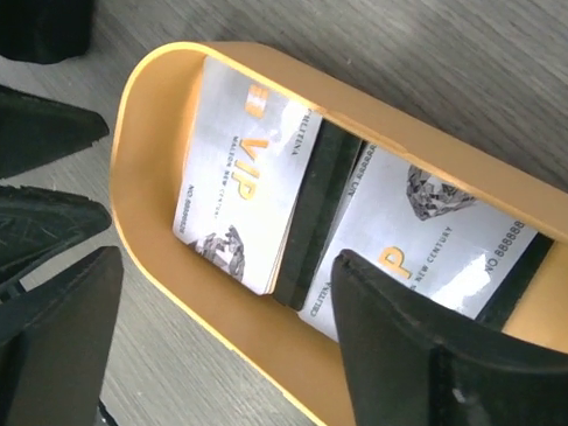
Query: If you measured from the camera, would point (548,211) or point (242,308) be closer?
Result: Point (548,211)
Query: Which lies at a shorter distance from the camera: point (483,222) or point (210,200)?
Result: Point (483,222)
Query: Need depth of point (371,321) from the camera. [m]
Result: 0.110 m
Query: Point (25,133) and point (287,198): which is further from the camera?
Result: Point (25,133)
